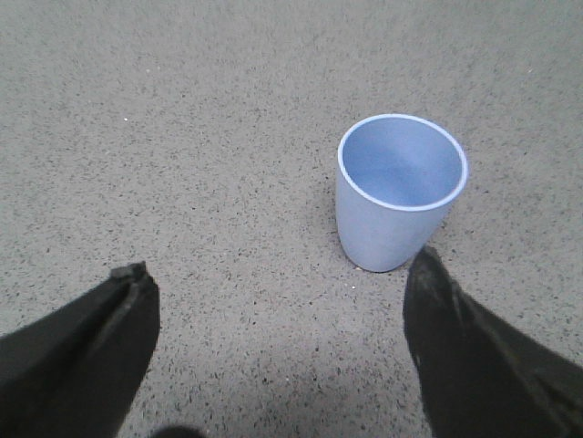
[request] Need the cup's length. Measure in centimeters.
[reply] 10.7
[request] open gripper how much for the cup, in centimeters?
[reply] 7.3
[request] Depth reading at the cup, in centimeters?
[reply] 33.1
